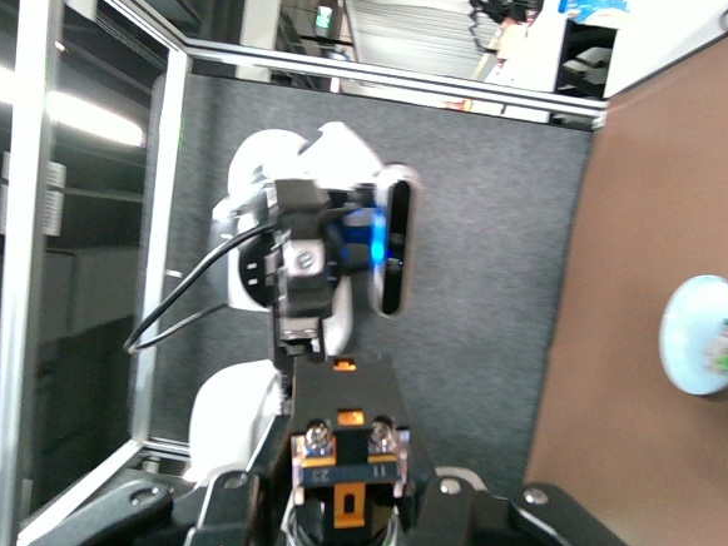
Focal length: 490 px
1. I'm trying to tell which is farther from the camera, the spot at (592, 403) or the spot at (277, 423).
the spot at (592, 403)
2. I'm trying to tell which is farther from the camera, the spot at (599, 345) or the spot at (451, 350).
the spot at (451, 350)
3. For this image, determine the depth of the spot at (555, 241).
about 142 centimeters
